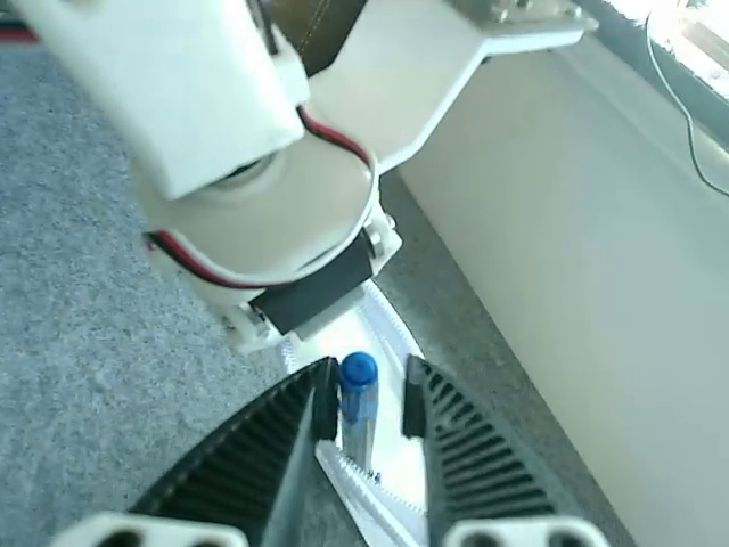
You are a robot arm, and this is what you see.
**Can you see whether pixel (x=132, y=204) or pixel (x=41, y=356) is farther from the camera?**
pixel (x=132, y=204)

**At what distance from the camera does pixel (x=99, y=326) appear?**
0.323 m

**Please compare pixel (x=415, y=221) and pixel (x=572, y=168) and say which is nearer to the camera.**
pixel (x=572, y=168)

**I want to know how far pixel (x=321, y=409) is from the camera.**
0.118 m

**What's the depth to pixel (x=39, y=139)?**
0.397 m

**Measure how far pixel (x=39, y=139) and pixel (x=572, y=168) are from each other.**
0.457 m

